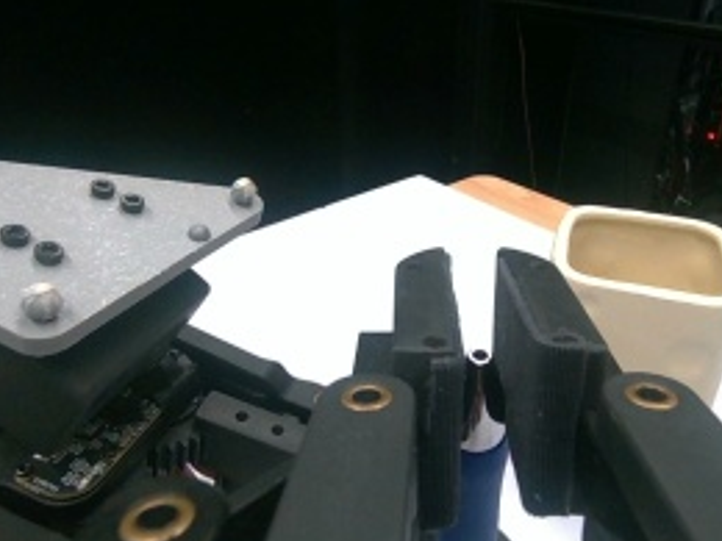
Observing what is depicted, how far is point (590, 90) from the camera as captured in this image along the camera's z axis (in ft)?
4.543

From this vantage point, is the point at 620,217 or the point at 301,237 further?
the point at 301,237

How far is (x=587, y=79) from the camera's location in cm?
137.1

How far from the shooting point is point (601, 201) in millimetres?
1521

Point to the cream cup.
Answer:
(651, 284)

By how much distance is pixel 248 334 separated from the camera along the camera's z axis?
399mm

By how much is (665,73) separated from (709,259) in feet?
4.257

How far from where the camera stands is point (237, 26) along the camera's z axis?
1.126 metres

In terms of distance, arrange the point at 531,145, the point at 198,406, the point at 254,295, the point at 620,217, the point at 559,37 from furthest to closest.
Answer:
the point at 531,145, the point at 559,37, the point at 254,295, the point at 620,217, the point at 198,406

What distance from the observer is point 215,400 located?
0.166 meters

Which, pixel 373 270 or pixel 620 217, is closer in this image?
pixel 620 217

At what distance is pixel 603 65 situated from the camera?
1.357m

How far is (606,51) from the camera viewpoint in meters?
1.342

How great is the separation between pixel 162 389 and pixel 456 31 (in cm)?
144.0

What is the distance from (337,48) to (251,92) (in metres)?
0.222

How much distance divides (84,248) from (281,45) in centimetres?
117.5

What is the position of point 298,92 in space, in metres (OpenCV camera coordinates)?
(-0.128, -0.371, 1.264)

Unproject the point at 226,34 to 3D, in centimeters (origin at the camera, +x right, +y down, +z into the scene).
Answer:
(-24.5, -43.4, 112.0)
